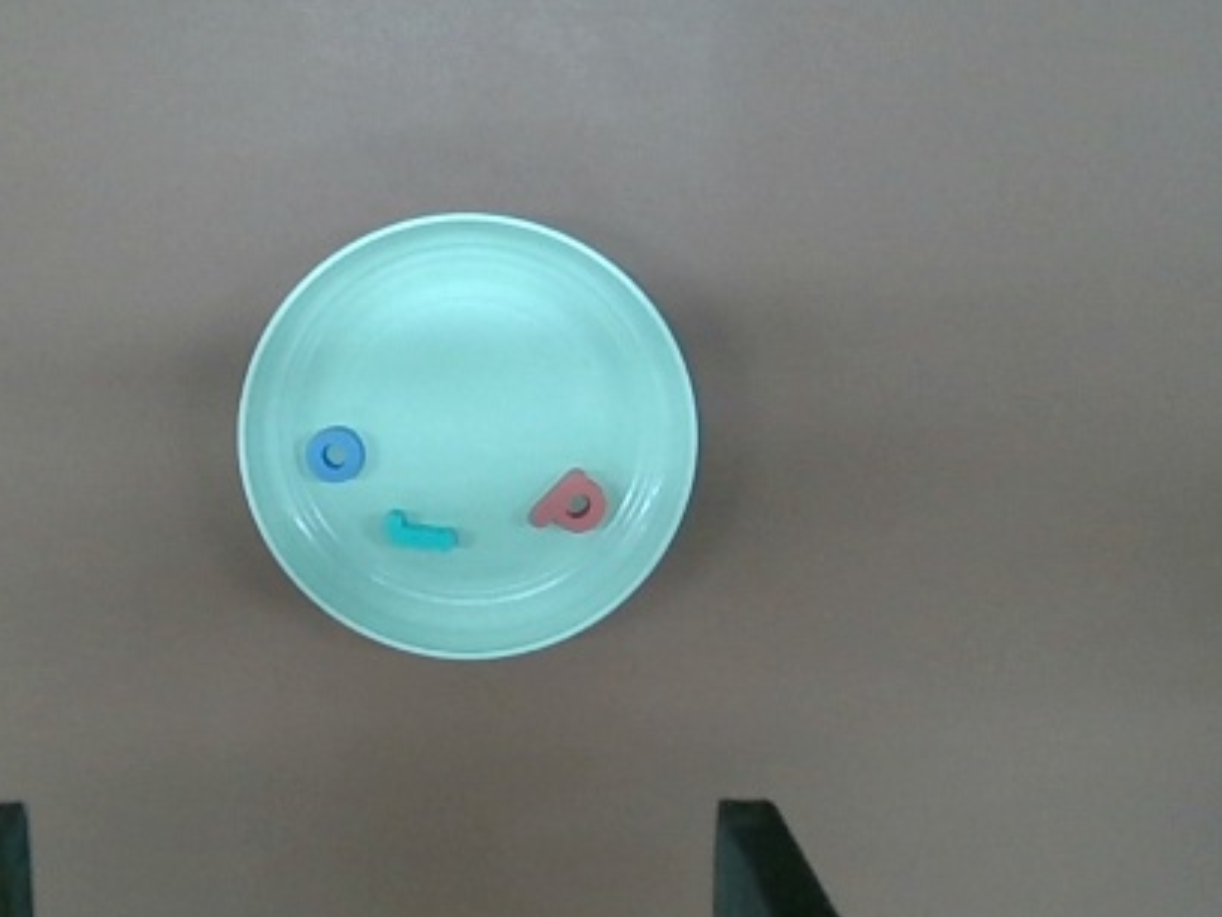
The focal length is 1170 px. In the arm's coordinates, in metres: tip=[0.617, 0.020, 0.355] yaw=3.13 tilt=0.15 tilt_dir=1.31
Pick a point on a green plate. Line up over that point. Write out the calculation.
Green plate: pixel (489, 361)
Going straight down, the gripper lands at: (454, 343)
Error right in the image ≈ 0.015 m
Error up in the image ≈ -0.009 m
Image right, in the arm's axes = (cos(yaw), sin(yaw)) = (cos(3.13), sin(3.13)) = (-1.000, 0.012)
Image up, in the arm's axes = (-sin(yaw), cos(yaw)) = (-0.012, -1.000)
Move = error right * image right + error up * image up = 0.015 * (-1.000, 0.012) + (-0.009) * (-0.012, -1.000) = (-0.015, 0.009) m
New position = tip + move = (0.617, 0.020) + (-0.015, 0.009) = (0.602, 0.029) m
Distance to move = sqrt((-0.015)^2 + 0.009^2) = 0.017 m
Lined up before moving (within 0.02 m)? 0.017 < 0.02, so yes
